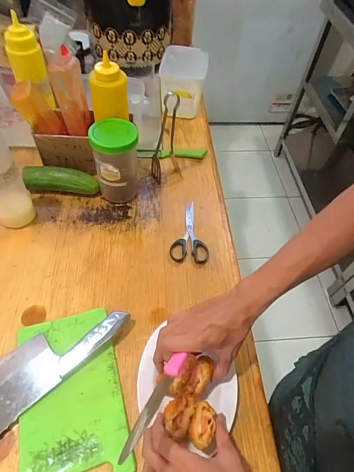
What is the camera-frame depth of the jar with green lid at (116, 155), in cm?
62.8
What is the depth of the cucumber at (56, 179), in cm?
66.6
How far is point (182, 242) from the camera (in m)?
0.632
